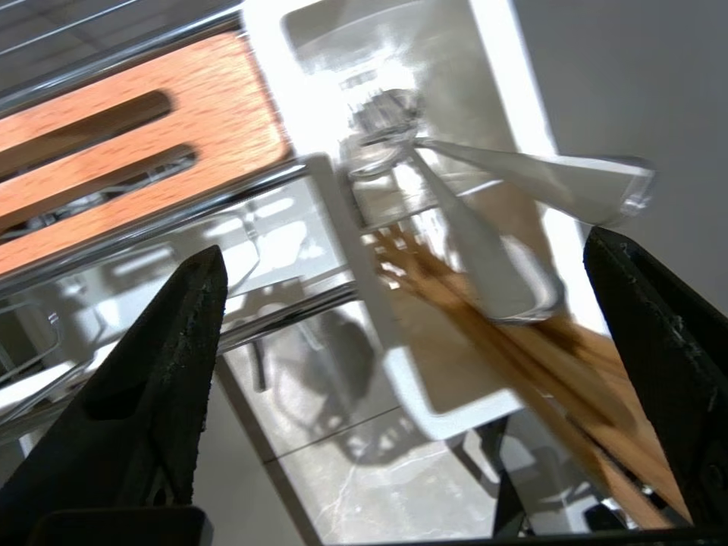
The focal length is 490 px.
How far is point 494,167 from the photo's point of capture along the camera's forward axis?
0.172 m

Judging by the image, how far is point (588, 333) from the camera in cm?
16.4

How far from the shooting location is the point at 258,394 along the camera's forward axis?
30.97 inches

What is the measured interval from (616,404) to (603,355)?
0.019 metres

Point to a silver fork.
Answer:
(484, 257)

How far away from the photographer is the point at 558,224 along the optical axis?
16.5 cm

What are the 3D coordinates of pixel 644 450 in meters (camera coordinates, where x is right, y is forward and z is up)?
(0.074, 0.127, -0.047)

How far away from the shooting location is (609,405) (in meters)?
0.141

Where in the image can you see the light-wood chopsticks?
[537, 356]

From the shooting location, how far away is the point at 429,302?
0.762ft

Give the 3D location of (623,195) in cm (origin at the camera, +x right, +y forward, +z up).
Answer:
(6.3, 11.9, 1.9)

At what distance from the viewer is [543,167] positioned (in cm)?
14.9

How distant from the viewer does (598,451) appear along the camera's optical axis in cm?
13.9
